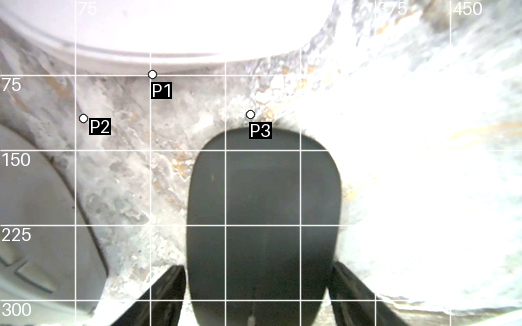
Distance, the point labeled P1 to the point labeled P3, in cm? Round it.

4 centimeters

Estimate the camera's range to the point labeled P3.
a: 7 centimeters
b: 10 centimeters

a: 7 centimeters

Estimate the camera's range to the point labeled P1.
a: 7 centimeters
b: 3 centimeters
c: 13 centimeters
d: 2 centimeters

a: 7 centimeters

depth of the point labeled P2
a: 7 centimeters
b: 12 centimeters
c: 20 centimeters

a: 7 centimeters

